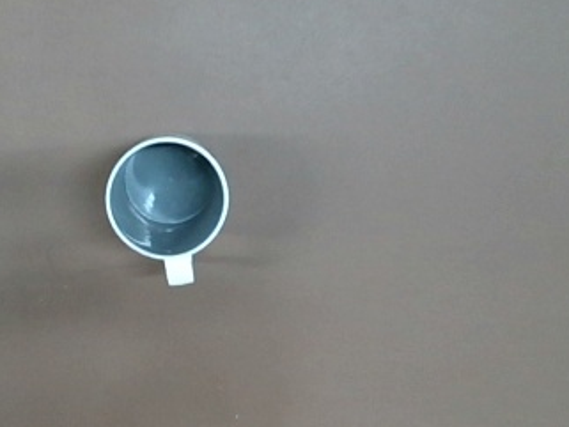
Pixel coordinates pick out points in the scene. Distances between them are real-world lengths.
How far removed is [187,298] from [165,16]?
0.750 feet

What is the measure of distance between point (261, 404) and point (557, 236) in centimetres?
28.8

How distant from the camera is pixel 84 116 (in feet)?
1.737

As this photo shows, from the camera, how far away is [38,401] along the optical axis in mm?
571

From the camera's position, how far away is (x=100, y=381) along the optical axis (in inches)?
22.65

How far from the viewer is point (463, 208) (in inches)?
23.09

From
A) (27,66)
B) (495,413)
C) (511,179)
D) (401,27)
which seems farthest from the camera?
(495,413)

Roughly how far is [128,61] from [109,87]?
2.6 cm

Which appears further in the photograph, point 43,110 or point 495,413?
point 495,413

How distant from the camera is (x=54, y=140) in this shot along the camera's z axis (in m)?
0.530

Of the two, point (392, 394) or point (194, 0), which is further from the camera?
point (392, 394)

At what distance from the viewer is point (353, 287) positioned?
588mm

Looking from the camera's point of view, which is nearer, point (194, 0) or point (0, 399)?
point (194, 0)

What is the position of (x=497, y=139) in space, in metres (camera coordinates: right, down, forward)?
(0.170, -0.060, 0.578)

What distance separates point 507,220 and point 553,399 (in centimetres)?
17.1

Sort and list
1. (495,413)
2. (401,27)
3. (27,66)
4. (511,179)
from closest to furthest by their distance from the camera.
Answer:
1. (27,66)
2. (401,27)
3. (511,179)
4. (495,413)

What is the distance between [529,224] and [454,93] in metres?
0.128

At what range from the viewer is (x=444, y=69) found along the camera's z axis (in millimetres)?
561

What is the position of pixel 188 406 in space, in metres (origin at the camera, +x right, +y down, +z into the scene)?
(-0.084, 0.168, 0.591)

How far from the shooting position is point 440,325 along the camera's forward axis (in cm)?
60.5

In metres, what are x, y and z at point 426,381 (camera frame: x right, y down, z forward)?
(0.121, 0.147, 0.614)

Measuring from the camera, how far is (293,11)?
21.10 inches

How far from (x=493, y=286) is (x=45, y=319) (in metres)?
0.380
